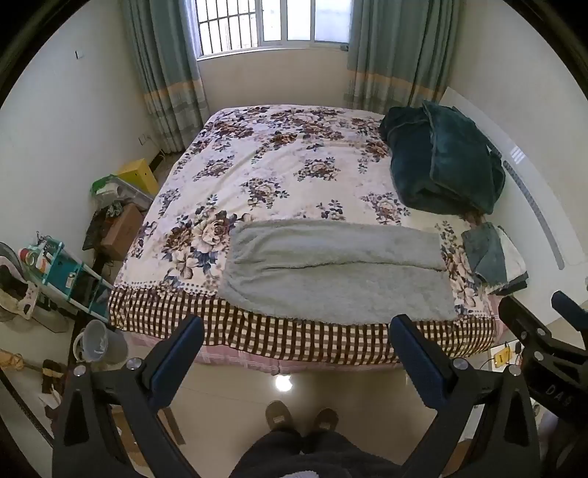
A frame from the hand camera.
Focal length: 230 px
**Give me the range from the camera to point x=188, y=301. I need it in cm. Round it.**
~69cm

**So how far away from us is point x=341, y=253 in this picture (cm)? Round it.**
~77cm

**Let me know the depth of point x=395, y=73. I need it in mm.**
~1285mm

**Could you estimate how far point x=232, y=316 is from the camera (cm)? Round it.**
~66cm

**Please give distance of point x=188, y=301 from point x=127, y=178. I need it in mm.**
~1424mm

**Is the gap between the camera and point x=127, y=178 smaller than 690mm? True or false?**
false

